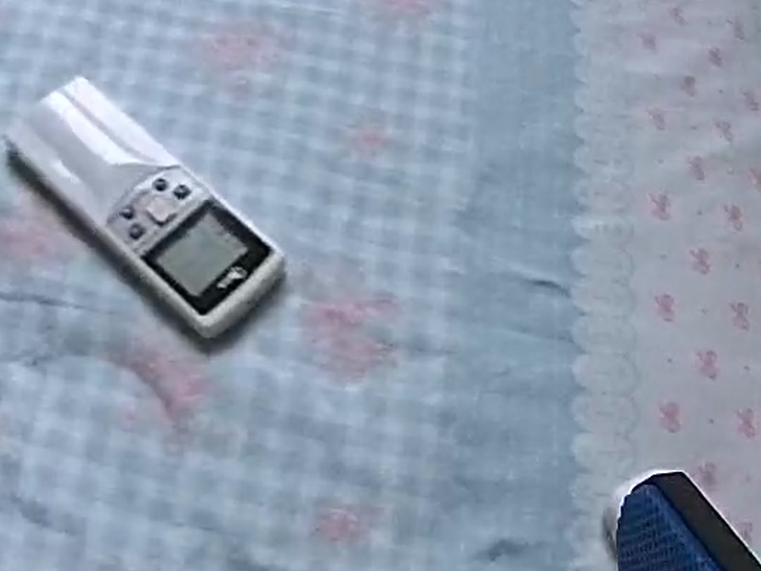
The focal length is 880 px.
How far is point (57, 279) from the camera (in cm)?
42.2
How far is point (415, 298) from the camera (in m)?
0.43
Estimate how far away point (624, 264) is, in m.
0.45
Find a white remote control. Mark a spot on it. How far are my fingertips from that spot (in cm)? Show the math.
Where the fingertips would meet: pixel (254, 456), depth ≈ 13.1 cm
White remote control: pixel (148, 208), depth ≈ 42.7 cm
Forward = object depth - fingertip depth = 42.7 - 13.1 = 29.6 cm
Right of the fingertips ≈ -5.3 cm
Down from the fingertips ≈ -4.4 cm
Straight-line distance = sqrt(forward^2 + right^2 + down^2) = sqrt(29.6^2 + (-5.3)^2 + (-4.4)^2) = 30.4 cm
